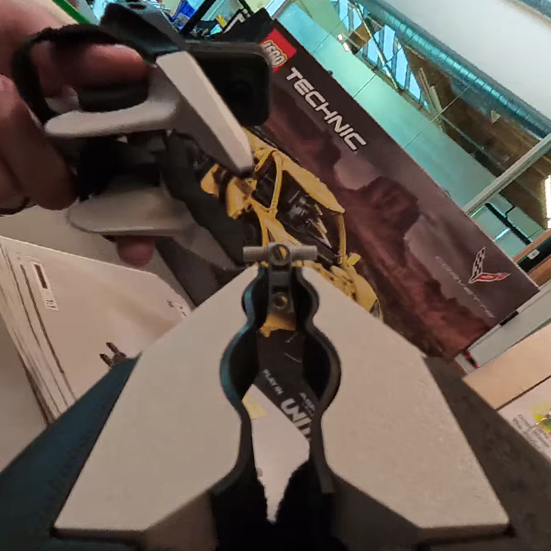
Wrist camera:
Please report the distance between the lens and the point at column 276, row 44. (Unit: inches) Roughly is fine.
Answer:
20 inches
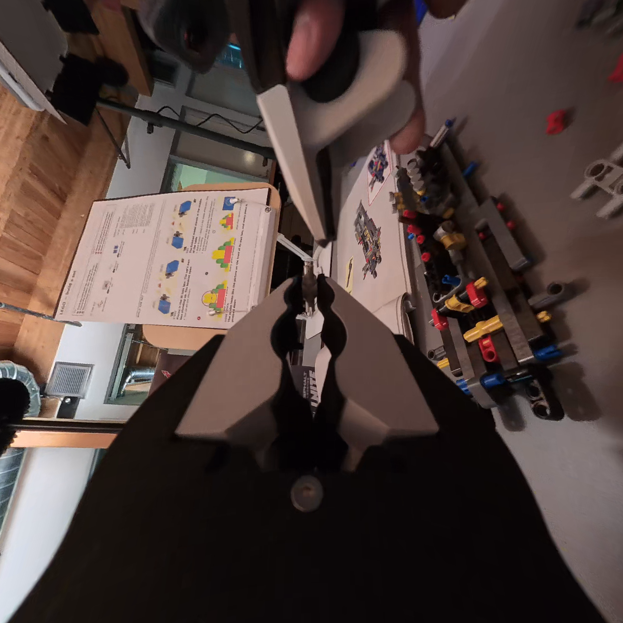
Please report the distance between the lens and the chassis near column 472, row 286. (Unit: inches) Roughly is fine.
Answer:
6 inches
